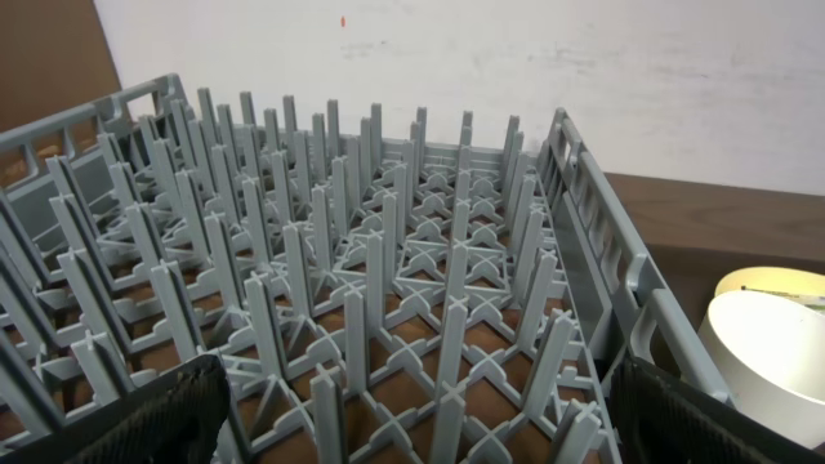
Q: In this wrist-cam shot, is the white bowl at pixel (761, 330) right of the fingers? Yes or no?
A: Yes.
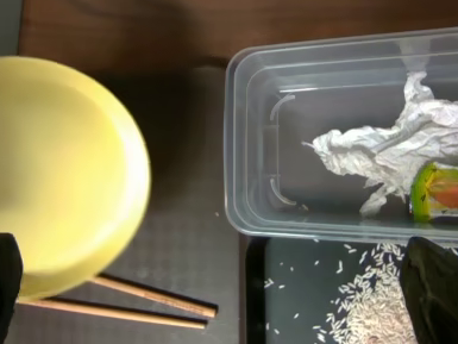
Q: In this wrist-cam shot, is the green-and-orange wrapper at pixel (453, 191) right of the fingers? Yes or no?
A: Yes.
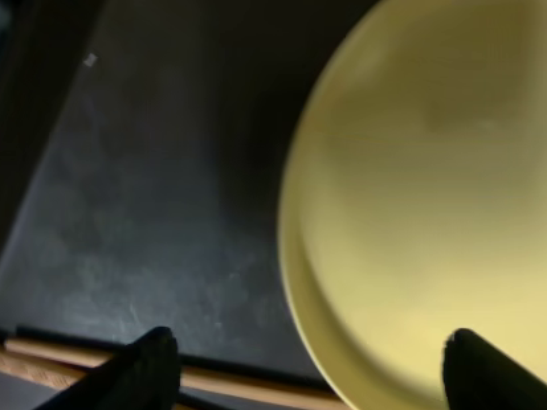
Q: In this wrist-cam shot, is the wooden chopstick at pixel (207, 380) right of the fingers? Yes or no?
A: No.
